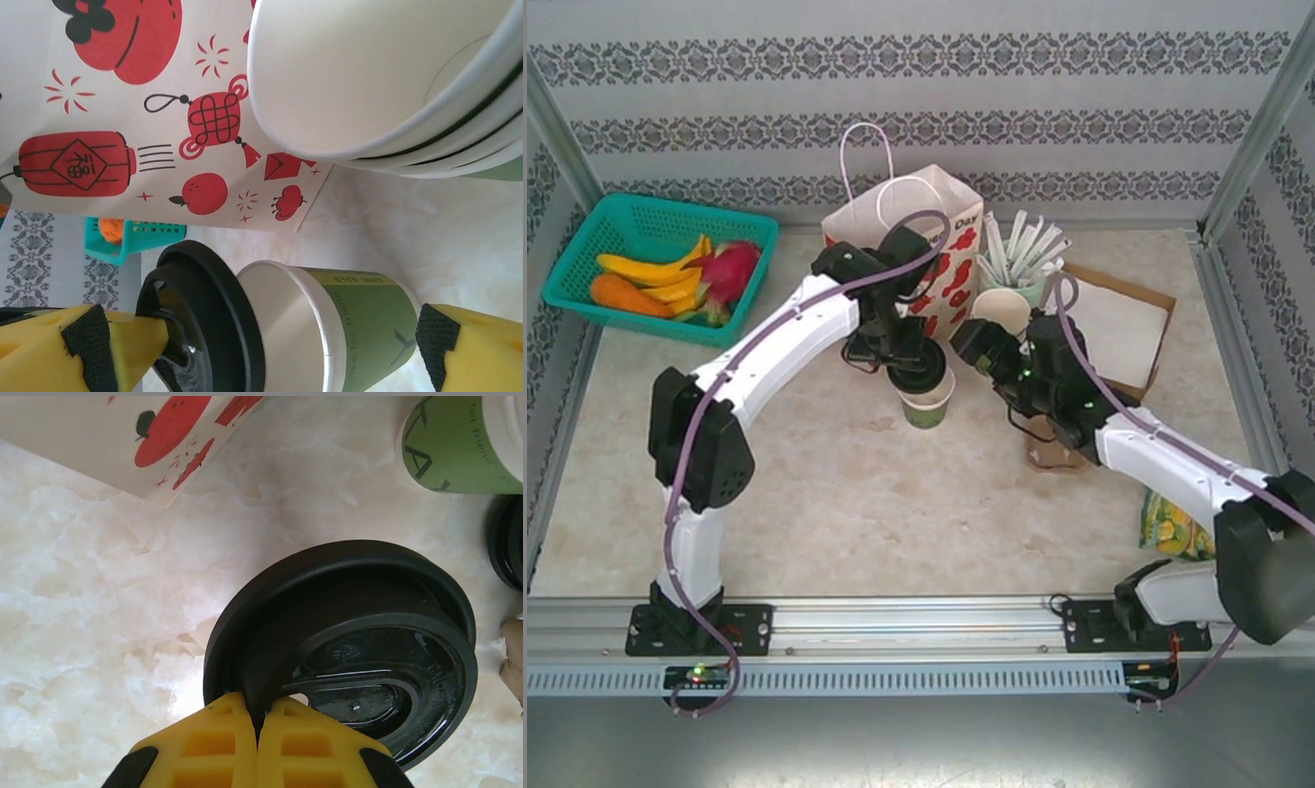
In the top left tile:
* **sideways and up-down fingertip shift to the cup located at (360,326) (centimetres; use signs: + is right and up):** [4.8, -5.2]
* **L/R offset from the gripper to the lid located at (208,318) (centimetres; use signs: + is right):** -2.2
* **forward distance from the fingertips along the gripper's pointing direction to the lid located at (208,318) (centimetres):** 2.9
